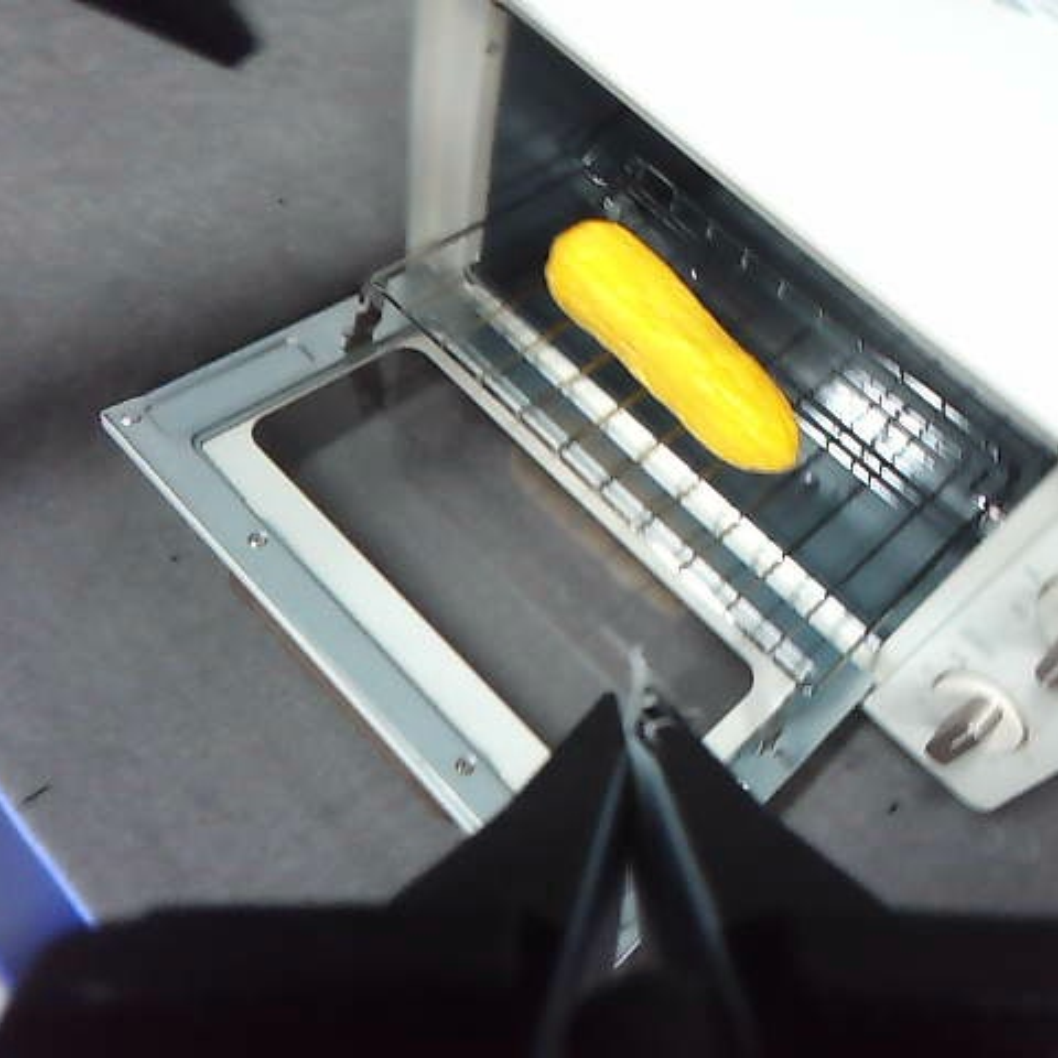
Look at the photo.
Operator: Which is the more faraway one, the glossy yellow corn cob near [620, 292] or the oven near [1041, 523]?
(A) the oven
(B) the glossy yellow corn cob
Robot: (B)
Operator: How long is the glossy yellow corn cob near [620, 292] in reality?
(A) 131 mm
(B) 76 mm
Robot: (A)
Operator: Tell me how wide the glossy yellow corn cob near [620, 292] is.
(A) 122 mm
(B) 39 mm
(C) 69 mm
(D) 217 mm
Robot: (B)
